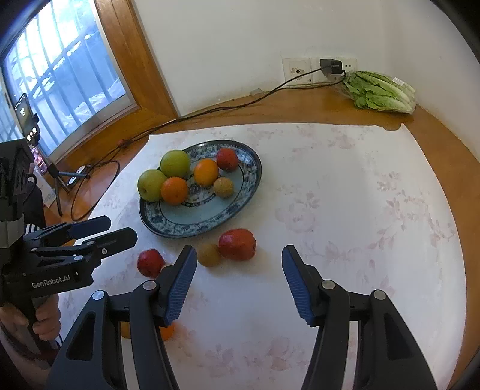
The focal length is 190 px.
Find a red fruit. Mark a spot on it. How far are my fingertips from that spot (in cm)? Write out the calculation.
Where the fingertips would meet: pixel (242, 252), depth ≈ 12.9 cm
Red fruit: pixel (237, 244), depth ≈ 15.5 cm
Forward = object depth − fingertip depth = 15.5 − 12.9 = 2.6 cm
Right of the fingertips ≈ -0.4 cm
Down from the fingertips ≈ 0.0 cm
Total distance = √(forward² + right² + down²) = √(2.6² + (-0.4)² + 0.0²) = 2.6 cm
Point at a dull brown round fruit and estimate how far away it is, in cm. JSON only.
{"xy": [209, 256], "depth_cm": 16.4}
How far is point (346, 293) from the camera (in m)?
0.06
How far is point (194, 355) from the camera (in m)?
0.12
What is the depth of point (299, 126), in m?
0.30
